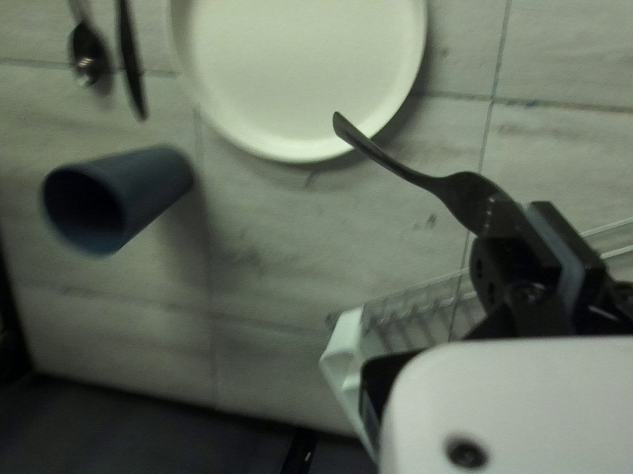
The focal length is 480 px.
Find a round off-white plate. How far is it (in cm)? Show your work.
Pixel: (286, 61)
Edge pixels: (183, 81), (413, 81)
Span in the image = 413 - 183 = 230 px
Real span ≈ 23.4 cm
Depth = focal length · real span / span in the image = 480 · 23.4 / 230 = 48.8 cm
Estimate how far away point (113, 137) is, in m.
0.555
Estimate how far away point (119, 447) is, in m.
0.688
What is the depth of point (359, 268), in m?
0.557
